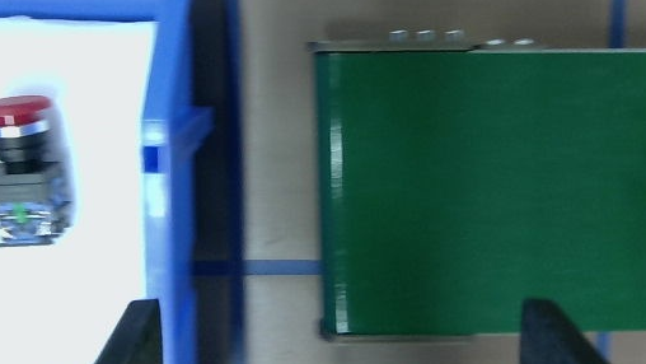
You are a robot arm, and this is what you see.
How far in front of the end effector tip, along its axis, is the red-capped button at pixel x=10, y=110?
That'd be 14.5 centimeters.
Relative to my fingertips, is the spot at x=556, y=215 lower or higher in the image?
The spot at x=556, y=215 is higher in the image.
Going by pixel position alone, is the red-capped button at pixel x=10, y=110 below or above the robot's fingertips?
The red-capped button at pixel x=10, y=110 appears above the robot's fingertips in the image.
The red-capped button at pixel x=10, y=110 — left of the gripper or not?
yes
